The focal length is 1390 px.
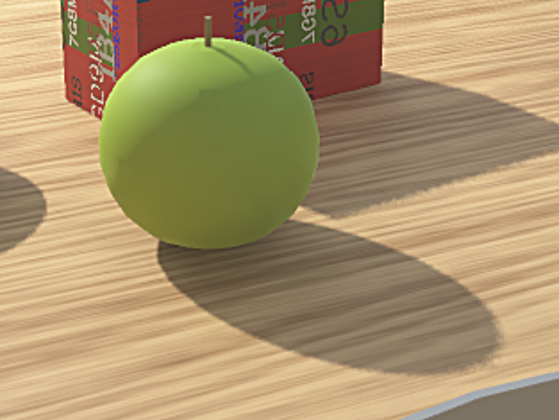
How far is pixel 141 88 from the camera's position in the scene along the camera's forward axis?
0.465 m

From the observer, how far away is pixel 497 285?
1.553 feet

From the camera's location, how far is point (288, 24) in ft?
2.022

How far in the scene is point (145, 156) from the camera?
45.9 cm

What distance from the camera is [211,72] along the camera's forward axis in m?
0.462

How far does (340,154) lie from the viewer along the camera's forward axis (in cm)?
58.1

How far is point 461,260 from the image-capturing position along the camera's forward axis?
0.491 meters

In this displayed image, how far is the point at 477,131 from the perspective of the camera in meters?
0.607

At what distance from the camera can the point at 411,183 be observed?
21.79 inches
